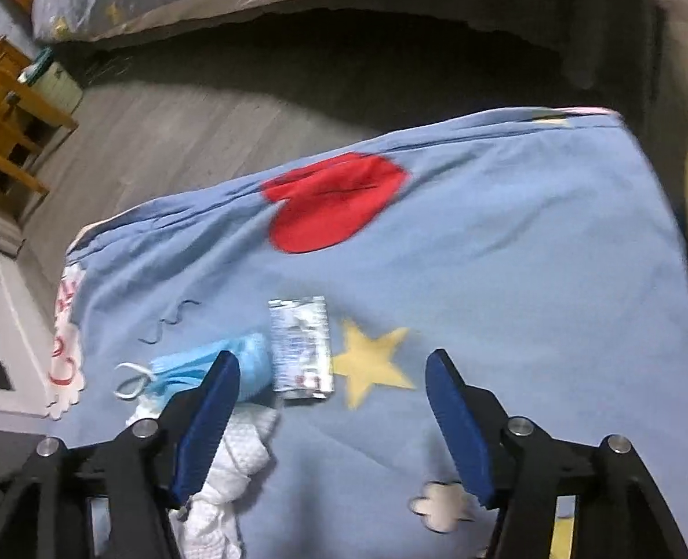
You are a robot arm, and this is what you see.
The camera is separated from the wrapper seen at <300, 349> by 0.19 m.
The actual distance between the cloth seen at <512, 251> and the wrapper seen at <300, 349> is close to 0.13 m.
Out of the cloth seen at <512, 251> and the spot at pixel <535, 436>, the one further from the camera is the cloth seen at <512, 251>.
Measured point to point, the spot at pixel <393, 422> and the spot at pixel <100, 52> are 1.80 m apart.
